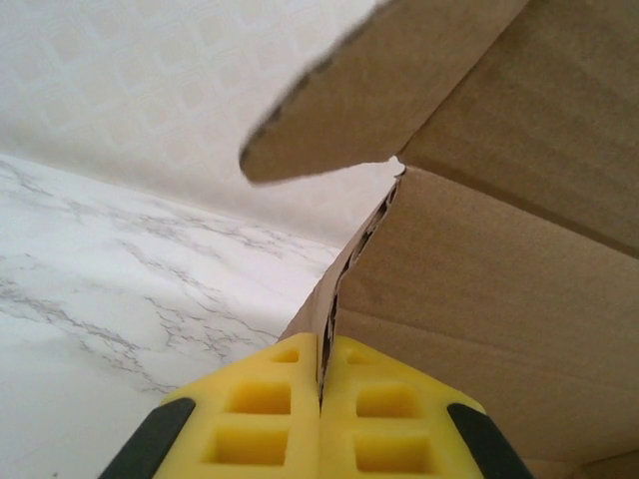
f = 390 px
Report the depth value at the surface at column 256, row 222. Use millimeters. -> 515 mm
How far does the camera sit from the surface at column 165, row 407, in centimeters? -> 6.2 cm
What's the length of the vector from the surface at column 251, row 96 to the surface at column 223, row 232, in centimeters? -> 16.1 cm
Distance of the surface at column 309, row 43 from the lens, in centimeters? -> 43.4 cm
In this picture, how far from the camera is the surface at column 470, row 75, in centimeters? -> 8.0 cm
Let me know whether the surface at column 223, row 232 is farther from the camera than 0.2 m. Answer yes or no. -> Yes
